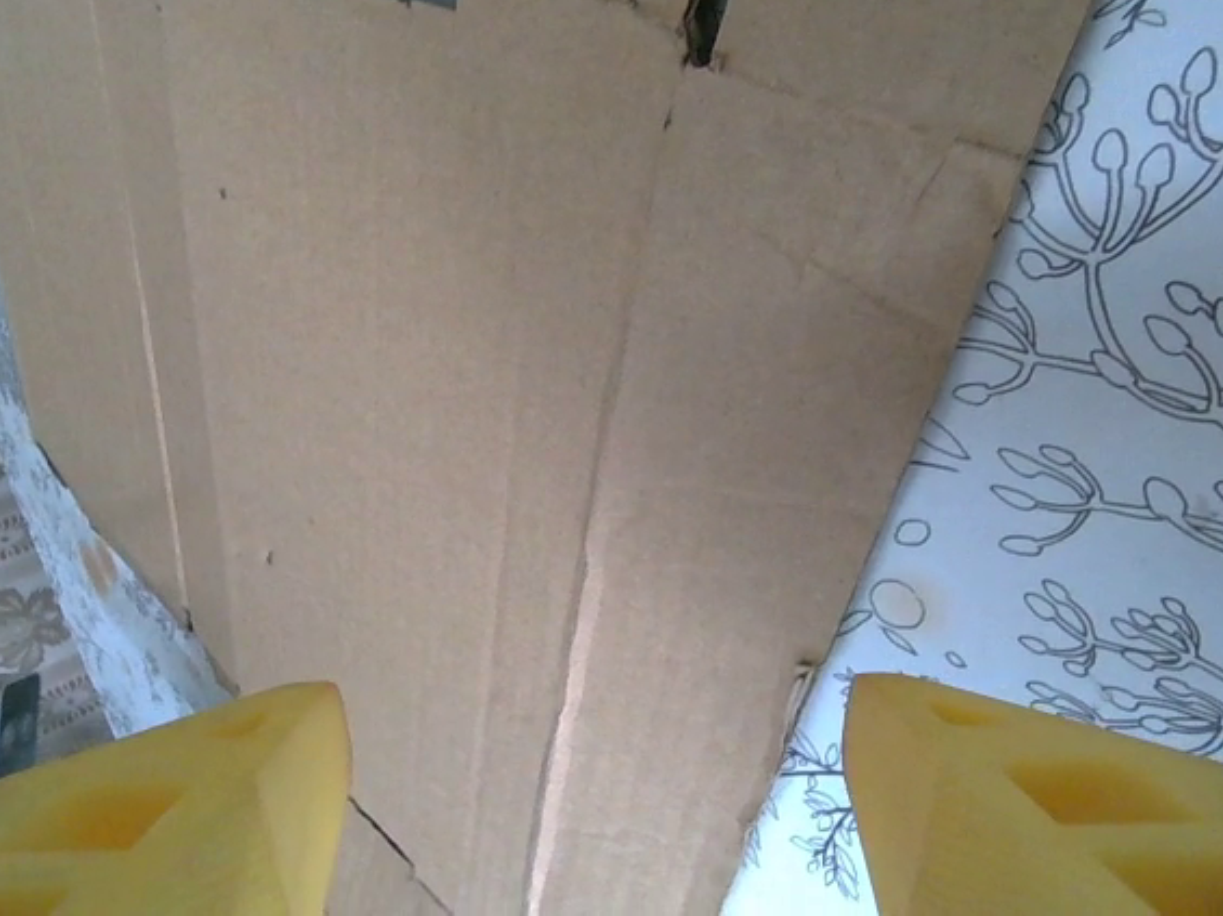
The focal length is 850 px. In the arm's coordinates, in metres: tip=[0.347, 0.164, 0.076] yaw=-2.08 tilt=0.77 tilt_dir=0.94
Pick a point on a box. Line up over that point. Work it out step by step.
Box: at (485, 347)
Going straight down, the gripper lands at: (865, 516)
Gap right in the image ~ -0.087 m
Gap up in the image ~ 0.012 m
Image right, in the arm's axes = (cos(yaw), sin(yaw)) = (cos(-2.08), sin(-2.08)) = (-0.487, -0.873)
Image up, in the arm's axes = (-sin(yaw), cos(yaw)) = (0.873, -0.487)
Move = gap right * image right + gap up * image up = -0.087 * (-0.487, -0.873) + 0.012 * (0.873, -0.487) = (0.053, 0.070) m
Goal = tip + move = (0.347, 0.164) + (0.053, 0.070) = (0.400, 0.234) m
Distance to move = sqrt(0.053**2 + 0.070**2) = 0.088 m
Lined up before moving (within 0.02 m)? 0.088 >= 0.02, so no
